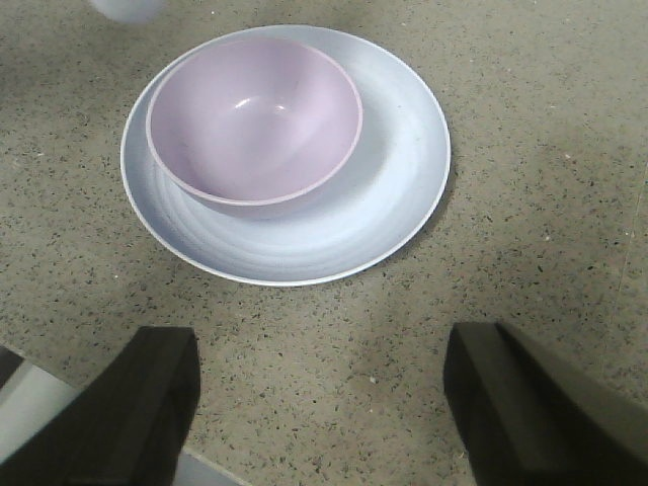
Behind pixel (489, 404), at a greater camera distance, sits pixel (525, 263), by 243 mm.
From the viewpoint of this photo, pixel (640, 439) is 72 mm away.
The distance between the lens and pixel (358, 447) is 277 mm.
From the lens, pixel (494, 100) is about 406 mm away.
